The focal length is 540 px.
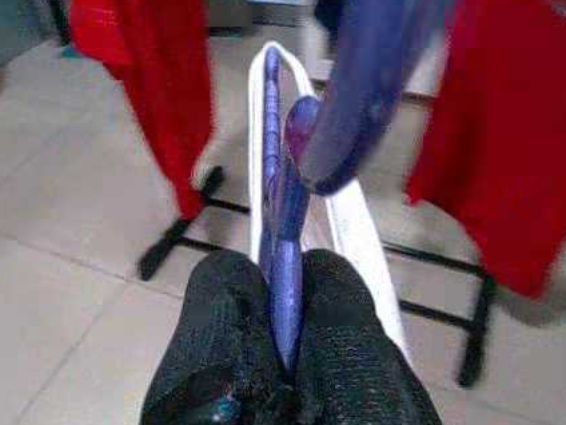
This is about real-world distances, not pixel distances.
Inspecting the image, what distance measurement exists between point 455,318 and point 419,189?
24.3 centimetres

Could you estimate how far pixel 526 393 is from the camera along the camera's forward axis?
89.0 cm

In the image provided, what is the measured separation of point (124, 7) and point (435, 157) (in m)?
0.534

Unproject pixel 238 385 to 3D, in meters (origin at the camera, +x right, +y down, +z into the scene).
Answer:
(-0.005, 0.019, 0.058)

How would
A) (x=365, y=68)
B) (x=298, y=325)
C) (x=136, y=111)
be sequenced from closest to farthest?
(x=365, y=68), (x=298, y=325), (x=136, y=111)

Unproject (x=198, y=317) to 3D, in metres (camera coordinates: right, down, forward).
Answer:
(-0.011, 0.014, 0.071)

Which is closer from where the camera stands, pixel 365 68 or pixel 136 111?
pixel 365 68

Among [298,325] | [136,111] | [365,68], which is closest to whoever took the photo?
[365,68]

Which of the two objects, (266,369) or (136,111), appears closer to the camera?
(266,369)

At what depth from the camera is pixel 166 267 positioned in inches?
44.12

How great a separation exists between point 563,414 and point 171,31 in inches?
34.12

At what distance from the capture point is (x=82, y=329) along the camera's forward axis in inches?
40.40

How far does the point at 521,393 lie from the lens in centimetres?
89.0

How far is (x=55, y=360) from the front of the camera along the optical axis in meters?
0.982

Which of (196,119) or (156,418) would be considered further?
(196,119)

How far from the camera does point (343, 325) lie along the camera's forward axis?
7.1 cm

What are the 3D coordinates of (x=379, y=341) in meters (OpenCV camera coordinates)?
(0.012, 0.017, 0.069)

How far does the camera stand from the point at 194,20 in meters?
0.893

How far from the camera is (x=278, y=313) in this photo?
0.248ft

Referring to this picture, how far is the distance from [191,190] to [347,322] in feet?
3.043

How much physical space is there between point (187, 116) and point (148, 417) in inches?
36.61

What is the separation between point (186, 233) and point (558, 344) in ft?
2.434

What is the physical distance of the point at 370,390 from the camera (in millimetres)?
61
